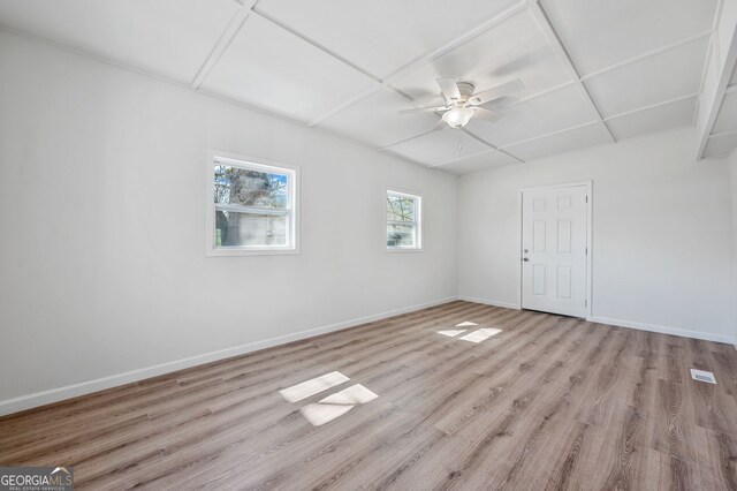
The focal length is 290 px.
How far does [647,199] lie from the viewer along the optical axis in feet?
13.6

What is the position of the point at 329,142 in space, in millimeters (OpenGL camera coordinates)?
(-531, 1417, -4031)

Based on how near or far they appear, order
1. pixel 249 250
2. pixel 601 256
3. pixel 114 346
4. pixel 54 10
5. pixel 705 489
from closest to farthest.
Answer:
1. pixel 705 489
2. pixel 54 10
3. pixel 114 346
4. pixel 249 250
5. pixel 601 256

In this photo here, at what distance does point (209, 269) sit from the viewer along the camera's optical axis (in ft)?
9.90

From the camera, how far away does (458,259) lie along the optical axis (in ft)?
20.9

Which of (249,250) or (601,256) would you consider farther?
(601,256)

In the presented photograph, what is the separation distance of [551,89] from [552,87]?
3cm

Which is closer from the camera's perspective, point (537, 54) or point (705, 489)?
point (705, 489)

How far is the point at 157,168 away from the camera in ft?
8.88

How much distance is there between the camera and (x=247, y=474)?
62.4 inches

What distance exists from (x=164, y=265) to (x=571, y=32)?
3.87 metres

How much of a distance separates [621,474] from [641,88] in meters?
3.30

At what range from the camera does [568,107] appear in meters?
3.25

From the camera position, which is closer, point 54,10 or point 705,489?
point 705,489

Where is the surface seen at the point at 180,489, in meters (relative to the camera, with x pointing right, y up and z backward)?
(-0.95, -1.23, -1.48)

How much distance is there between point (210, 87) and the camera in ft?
9.42

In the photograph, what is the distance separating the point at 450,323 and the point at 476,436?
2.69 meters

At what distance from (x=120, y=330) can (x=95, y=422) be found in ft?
2.46

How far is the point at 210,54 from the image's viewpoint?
7.88 feet

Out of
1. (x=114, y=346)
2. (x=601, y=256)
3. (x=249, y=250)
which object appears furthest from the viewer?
(x=601, y=256)

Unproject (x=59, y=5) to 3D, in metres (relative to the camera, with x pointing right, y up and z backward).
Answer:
(-2.01, 1.56, -1.91)

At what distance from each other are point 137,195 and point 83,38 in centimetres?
119

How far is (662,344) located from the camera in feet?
11.9
